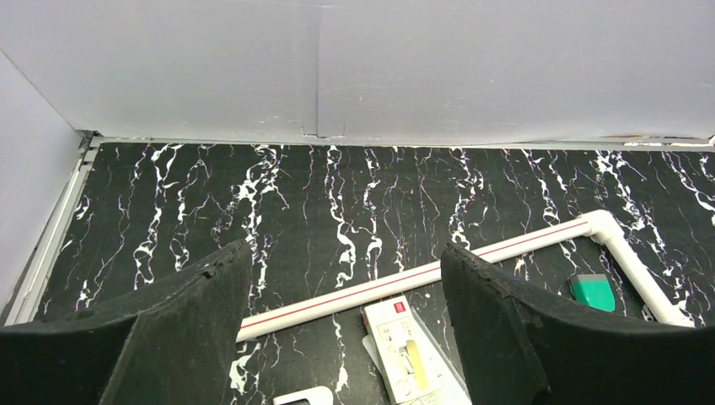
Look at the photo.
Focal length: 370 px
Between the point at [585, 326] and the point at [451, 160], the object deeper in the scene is the point at [451, 160].
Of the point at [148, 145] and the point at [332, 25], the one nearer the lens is the point at [332, 25].
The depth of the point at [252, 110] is 553 millimeters.
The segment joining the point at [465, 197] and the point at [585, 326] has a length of 531 millimeters.
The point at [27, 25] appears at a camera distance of 431 millimeters.
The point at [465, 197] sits 575 millimeters from the camera.
